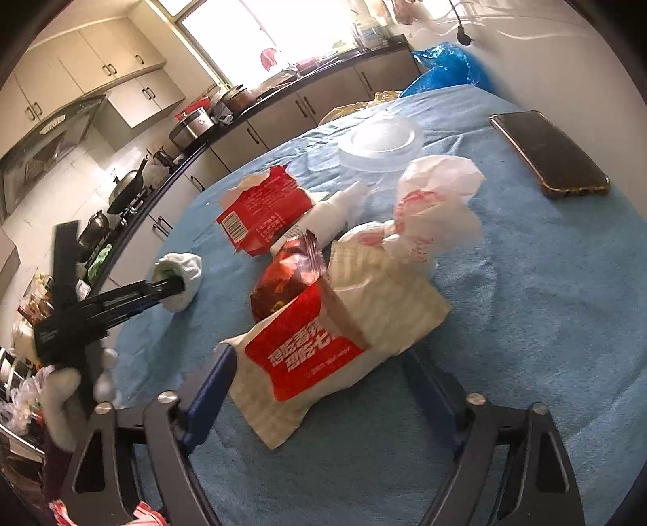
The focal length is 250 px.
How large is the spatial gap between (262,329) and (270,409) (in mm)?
49

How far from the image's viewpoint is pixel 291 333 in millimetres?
122

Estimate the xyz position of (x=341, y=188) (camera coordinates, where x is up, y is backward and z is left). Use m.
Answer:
(0.094, -0.246, -0.024)

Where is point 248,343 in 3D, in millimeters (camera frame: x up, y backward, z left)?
(-35, -128, 38)

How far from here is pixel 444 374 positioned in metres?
0.081

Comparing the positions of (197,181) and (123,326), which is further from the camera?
(197,181)

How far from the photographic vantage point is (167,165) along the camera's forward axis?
1458 mm

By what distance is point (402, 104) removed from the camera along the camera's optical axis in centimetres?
33.3

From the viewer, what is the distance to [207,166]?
4.627 feet

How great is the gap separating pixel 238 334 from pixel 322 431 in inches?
4.25

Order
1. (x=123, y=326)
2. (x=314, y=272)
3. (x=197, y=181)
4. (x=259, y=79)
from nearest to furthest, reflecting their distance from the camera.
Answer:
(x=314, y=272) < (x=123, y=326) < (x=197, y=181) < (x=259, y=79)

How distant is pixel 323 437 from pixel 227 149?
177.3cm

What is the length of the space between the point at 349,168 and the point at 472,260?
0.188 m

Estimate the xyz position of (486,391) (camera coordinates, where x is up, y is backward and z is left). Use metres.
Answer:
(-0.052, -0.088, -0.078)

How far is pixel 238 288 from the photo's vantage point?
0.229 meters

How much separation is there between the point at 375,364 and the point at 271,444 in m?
0.079

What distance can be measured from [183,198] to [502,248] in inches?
58.00

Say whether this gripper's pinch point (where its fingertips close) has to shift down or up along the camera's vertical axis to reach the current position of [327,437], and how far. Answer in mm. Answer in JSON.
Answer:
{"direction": "down", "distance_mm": 46}

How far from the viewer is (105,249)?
2.768ft

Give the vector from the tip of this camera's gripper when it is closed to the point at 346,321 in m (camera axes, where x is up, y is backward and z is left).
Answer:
(0.018, 0.017, -0.012)

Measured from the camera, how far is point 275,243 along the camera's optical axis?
0.191 m

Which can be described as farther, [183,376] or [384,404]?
[183,376]

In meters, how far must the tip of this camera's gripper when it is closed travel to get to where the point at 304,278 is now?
0.039

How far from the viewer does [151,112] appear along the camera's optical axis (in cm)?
120.9

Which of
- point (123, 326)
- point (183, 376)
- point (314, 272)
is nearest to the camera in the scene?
point (314, 272)

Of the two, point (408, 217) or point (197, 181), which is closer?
point (408, 217)

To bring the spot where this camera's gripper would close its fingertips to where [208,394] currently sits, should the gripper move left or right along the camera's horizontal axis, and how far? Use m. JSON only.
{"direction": "left", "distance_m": 0.041}
